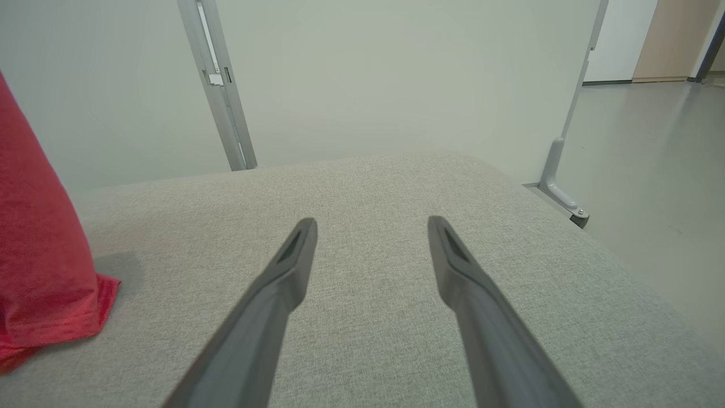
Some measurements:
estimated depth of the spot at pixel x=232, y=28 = 25in.
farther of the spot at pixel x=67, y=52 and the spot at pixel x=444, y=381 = The spot at pixel x=67, y=52.
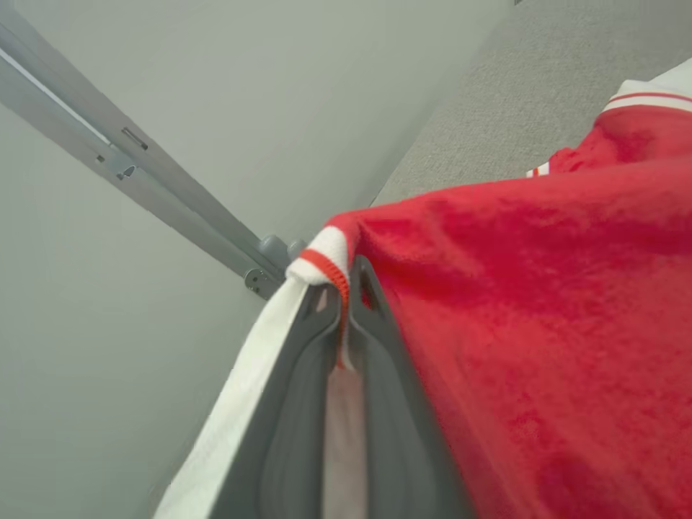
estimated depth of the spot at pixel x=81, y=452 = 19in.
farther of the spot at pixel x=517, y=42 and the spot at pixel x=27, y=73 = The spot at pixel x=517, y=42.
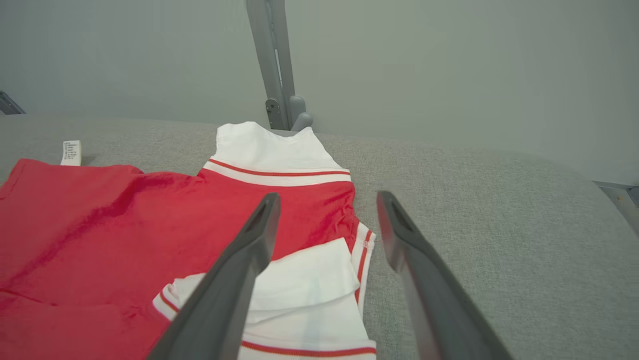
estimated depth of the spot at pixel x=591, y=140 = 22in.
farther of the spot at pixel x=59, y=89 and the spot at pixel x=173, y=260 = The spot at pixel x=59, y=89.
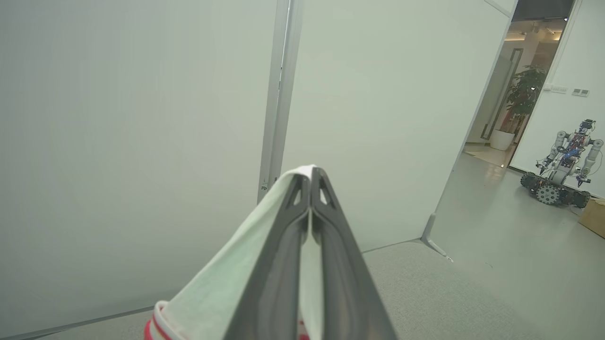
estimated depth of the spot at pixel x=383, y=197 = 41in.
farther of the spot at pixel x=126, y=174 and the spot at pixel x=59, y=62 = The spot at pixel x=126, y=174.
